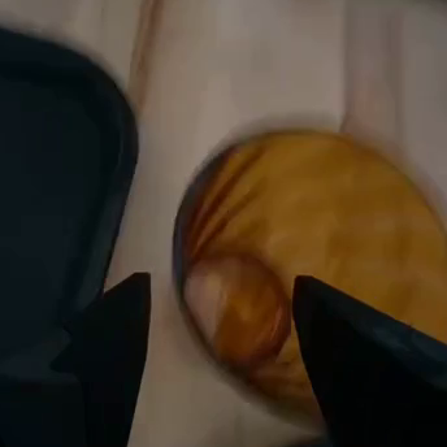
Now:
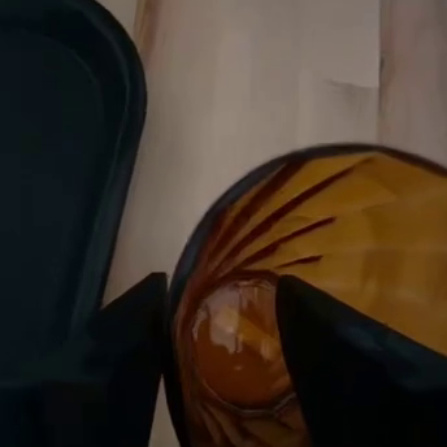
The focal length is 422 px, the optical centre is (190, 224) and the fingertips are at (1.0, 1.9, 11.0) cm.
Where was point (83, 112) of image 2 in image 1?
[82, 151]
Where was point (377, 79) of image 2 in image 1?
[341, 114]
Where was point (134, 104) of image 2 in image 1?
[128, 147]
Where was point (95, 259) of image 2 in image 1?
[91, 270]
